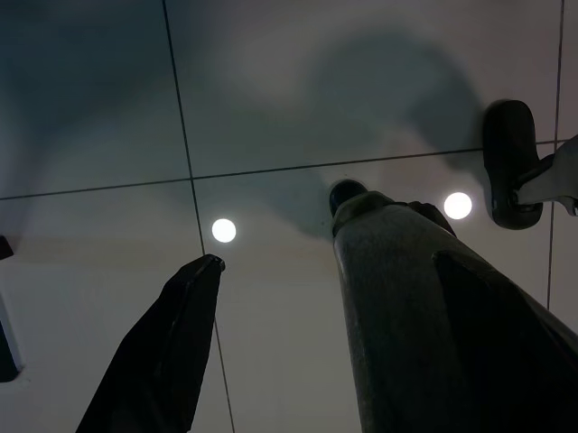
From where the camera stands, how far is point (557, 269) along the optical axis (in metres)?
0.571

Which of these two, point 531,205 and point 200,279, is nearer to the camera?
point 200,279

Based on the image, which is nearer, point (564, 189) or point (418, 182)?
point (564, 189)

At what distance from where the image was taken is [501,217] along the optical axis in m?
0.524

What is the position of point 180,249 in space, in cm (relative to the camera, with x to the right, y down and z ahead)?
(-18.6, 5.5, 60.4)

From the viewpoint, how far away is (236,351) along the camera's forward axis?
63.5 cm

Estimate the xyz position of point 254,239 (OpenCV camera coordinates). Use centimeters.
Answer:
(-6.2, 3.7, 58.8)

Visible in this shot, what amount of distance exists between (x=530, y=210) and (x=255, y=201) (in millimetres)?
390

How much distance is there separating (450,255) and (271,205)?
1.580 feet

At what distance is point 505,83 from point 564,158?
0.194 meters

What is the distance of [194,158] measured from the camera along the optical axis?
559 mm

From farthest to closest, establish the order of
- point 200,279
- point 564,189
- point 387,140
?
point 387,140, point 564,189, point 200,279

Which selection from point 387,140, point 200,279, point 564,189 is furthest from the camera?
point 387,140

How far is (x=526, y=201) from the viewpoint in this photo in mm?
472

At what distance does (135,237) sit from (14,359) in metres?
0.331

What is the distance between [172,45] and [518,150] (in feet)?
1.642

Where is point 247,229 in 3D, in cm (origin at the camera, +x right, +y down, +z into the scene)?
(-7.2, 2.1, 58.4)

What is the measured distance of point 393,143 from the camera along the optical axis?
544mm

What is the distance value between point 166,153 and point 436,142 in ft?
1.336

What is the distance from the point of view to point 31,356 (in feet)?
2.194

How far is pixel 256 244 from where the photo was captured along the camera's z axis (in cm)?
58.9

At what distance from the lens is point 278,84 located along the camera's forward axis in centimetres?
52.6

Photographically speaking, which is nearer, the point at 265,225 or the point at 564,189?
the point at 564,189
